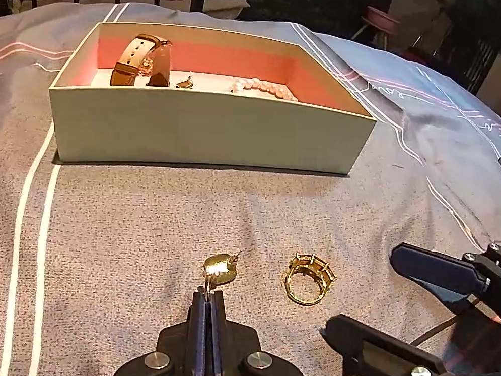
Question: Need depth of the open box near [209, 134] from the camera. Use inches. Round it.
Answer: Around 7 in

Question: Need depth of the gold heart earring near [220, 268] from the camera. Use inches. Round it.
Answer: Around 5 in

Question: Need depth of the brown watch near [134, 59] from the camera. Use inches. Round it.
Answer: Around 7 in

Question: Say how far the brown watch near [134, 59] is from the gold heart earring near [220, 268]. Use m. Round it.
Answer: Around 0.14 m

